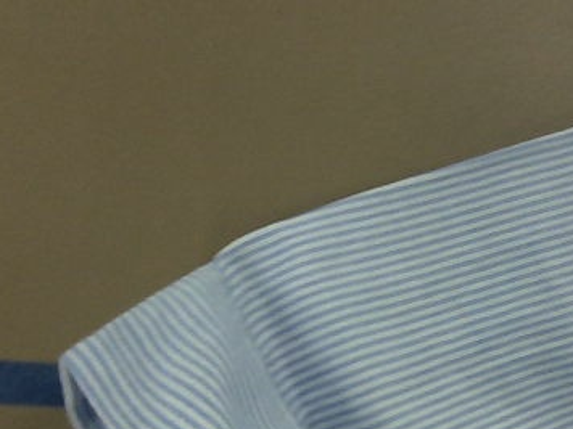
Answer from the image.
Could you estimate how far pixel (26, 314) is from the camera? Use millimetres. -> 176
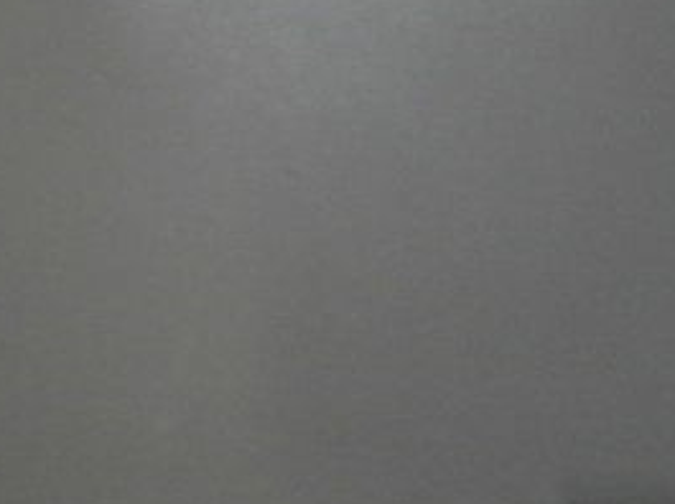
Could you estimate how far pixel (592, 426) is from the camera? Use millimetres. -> 354
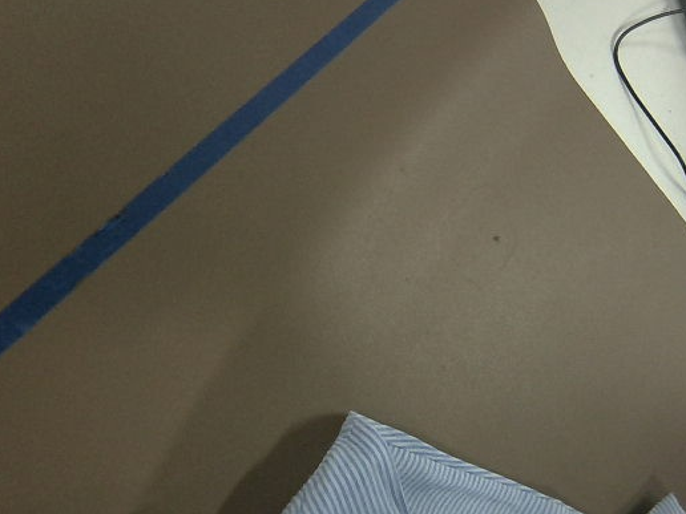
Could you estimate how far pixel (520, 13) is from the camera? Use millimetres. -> 337
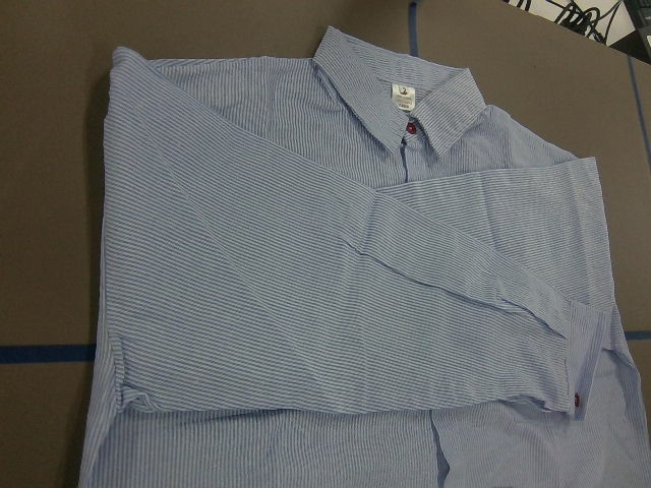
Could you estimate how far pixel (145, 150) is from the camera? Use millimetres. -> 325
